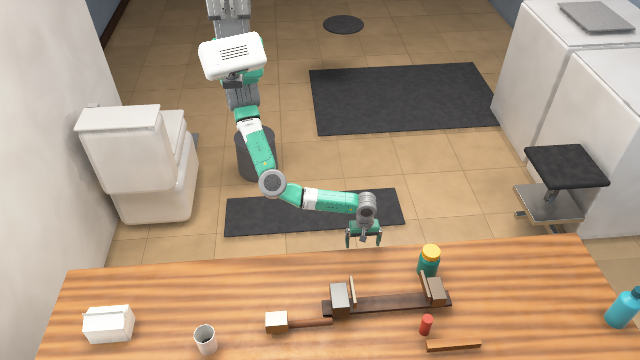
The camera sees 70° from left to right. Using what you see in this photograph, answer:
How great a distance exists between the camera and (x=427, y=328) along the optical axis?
1529mm

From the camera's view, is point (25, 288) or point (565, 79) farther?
point (565, 79)

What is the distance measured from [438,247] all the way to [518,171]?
6.871ft

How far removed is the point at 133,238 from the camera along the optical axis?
3000 mm

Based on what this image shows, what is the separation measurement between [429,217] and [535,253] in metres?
1.311

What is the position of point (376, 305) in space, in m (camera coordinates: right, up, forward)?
(0.199, -0.442, 1.625)

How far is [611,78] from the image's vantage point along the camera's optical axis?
8.483ft

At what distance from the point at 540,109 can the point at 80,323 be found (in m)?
3.044

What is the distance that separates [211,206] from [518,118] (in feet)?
7.862

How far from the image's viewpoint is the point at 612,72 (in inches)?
103.65

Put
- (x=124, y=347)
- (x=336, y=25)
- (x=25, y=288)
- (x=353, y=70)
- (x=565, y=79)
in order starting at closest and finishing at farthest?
(x=124, y=347)
(x=25, y=288)
(x=565, y=79)
(x=336, y=25)
(x=353, y=70)

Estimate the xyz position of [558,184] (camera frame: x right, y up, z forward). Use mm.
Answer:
(1312, -25, 2535)

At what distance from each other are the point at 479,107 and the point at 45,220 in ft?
11.062

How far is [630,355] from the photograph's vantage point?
4.965 feet

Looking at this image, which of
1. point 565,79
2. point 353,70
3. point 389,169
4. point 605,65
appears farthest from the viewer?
point 353,70

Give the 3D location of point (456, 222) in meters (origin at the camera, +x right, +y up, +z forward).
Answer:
(0.915, -0.285, 3.090)

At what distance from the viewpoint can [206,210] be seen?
125.13 inches

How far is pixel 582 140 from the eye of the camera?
2.787 meters

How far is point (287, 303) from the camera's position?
5.443 feet

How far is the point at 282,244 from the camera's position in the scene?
9.709ft

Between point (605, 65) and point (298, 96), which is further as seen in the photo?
point (298, 96)

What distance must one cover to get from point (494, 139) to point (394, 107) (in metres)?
0.875

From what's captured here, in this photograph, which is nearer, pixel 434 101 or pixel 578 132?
pixel 578 132
